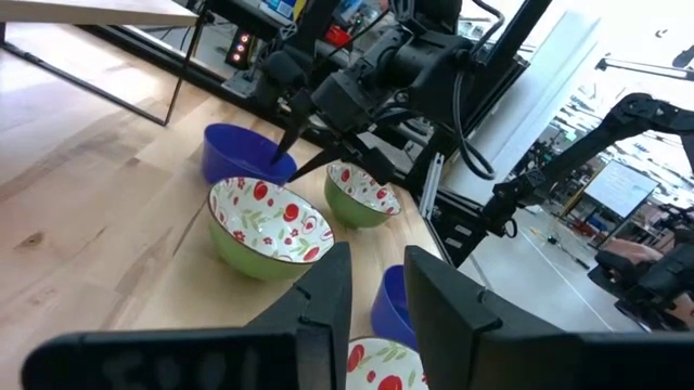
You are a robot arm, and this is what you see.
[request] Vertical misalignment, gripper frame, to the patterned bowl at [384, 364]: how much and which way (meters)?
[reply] 0.139 meters down
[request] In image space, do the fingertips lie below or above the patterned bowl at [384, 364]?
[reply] above
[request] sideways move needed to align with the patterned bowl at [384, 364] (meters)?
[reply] 0.014 meters to the right
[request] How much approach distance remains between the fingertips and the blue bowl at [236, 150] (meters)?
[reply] 0.352 meters
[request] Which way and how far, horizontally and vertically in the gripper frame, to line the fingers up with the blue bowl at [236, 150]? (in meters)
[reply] 0.158 meters to the left, 0.040 meters down
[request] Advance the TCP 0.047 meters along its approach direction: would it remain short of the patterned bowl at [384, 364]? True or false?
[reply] true
